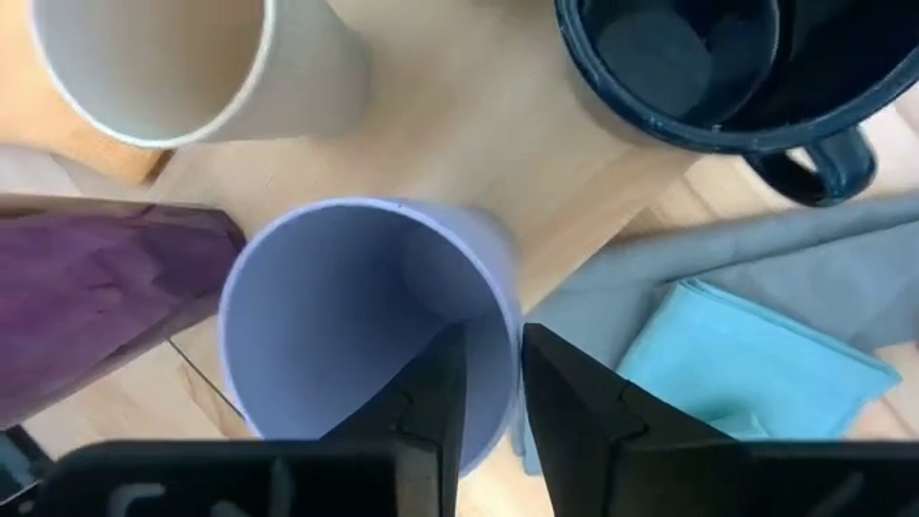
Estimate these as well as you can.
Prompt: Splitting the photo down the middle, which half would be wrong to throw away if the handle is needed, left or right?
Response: right

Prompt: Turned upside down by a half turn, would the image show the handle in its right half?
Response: no

